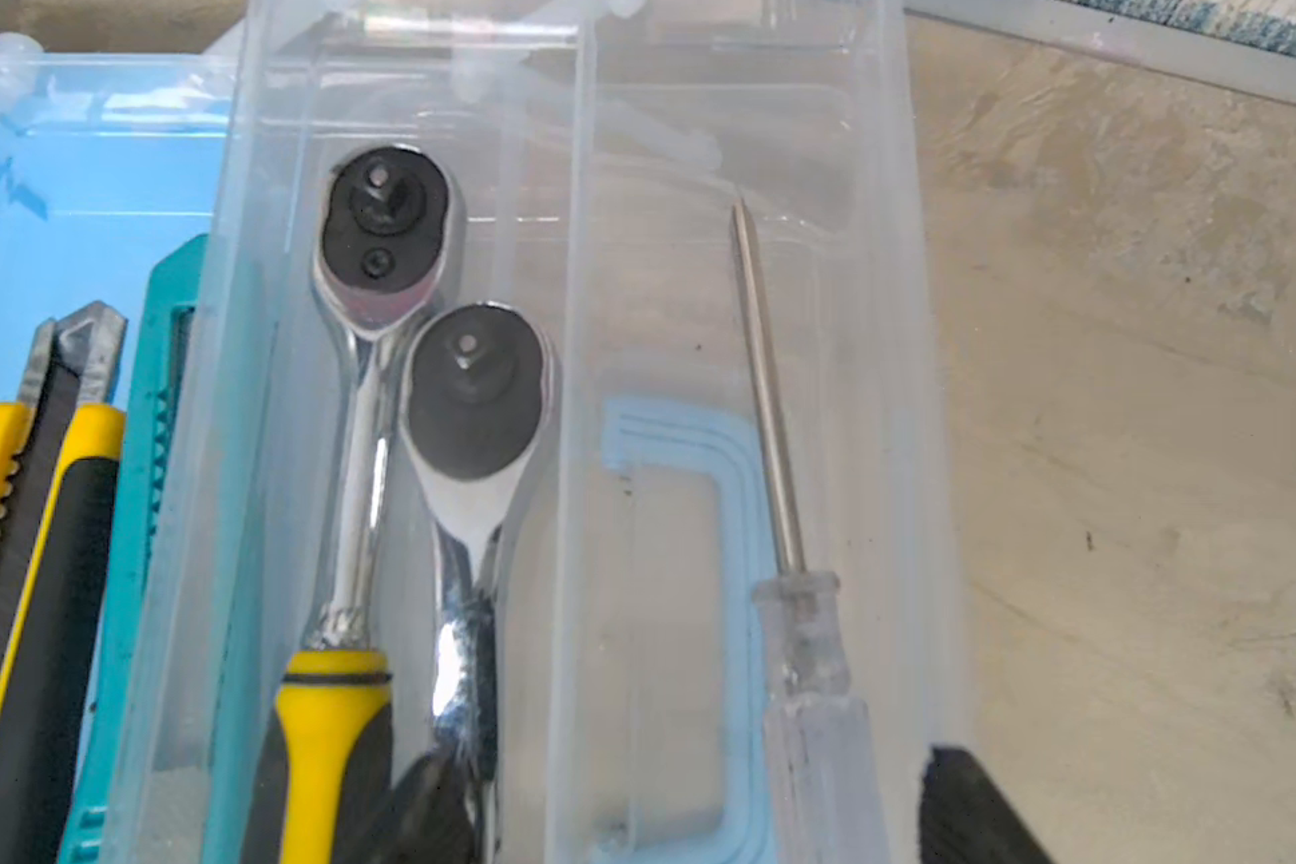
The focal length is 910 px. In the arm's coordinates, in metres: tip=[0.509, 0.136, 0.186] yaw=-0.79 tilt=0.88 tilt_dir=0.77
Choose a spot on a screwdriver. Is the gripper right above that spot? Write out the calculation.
Screwdriver: at (829, 816)
Where the gripper would land: (677, 760)
Gap right in the image ≈ 0.023 m
Gap up in the image ≈ -0.004 m
Image right, in the arm's axes = (cos(yaw), sin(yaw)) = (cos(-0.79), sin(-0.79)) = (0.704, -0.710)
Image up, in the arm's axes = (-sin(yaw), cos(yaw)) = (0.710, 0.704)
Move = gap right * image right + gap up * image up = 0.023 * (0.704, -0.710) + (-0.004) * (0.710, 0.704) = (0.013, -0.019) m
Goal = tip + move = (0.509, 0.136) + (0.013, -0.019) = (0.522, 0.117) m
Distance to move = sqrt(0.013^2 + (-0.019)^2) = 0.023 m
Lined up (within 0.02 m)? 0.023 >= 0.02, so no
